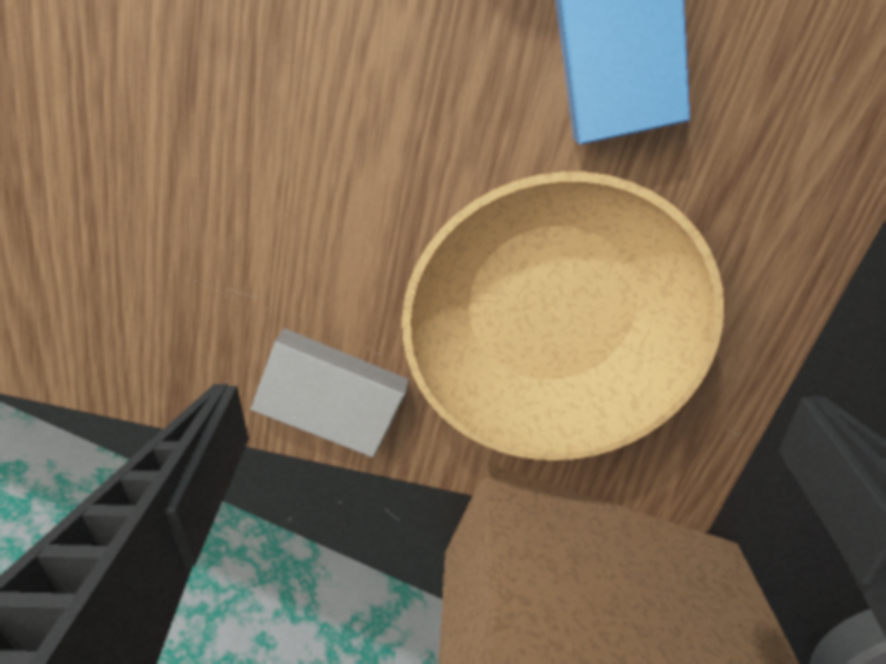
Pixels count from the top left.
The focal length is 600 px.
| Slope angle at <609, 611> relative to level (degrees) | 90 |
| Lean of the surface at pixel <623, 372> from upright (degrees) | 52 |
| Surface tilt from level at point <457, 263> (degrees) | 41 |
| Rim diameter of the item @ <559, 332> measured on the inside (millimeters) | 110 |
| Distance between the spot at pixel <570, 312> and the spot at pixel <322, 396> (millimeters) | 110 |
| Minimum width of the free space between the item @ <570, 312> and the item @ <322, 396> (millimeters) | 20 |
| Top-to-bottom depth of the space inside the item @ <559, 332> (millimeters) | 23 |
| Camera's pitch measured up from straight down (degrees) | 26 |
